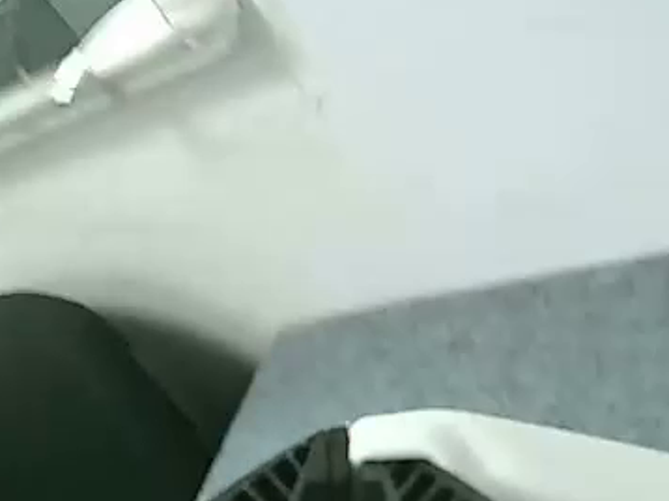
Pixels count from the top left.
I want the depth gap: how far behind the spot at x=649, y=75 is the spot at x=232, y=135?
roughly 14 cm
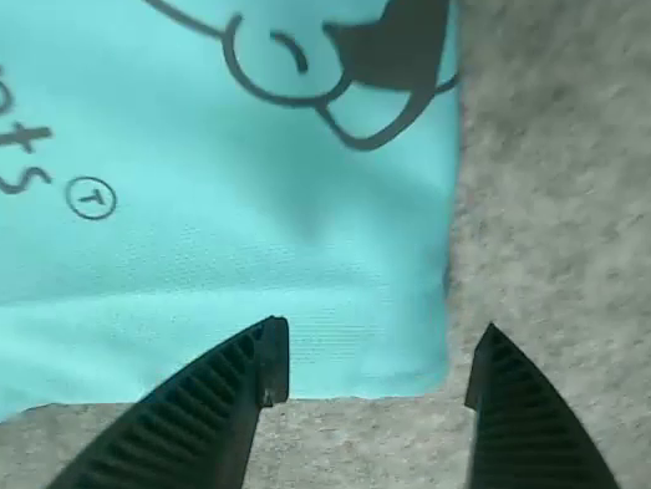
I want the depth gap: how far behind the spot at x=229, y=368 is the spot at x=356, y=146?
roughly 3 cm
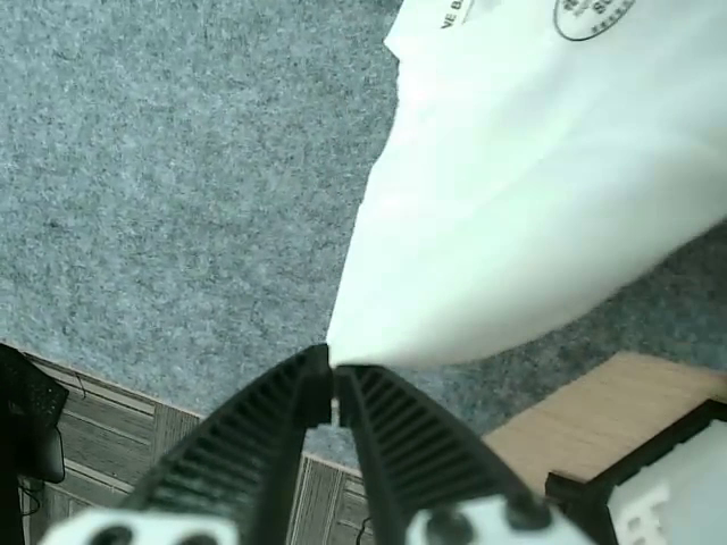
I want the depth gap: how far behind the spot at x=184, y=133 is the spot at x=67, y=323?
roughly 5 cm
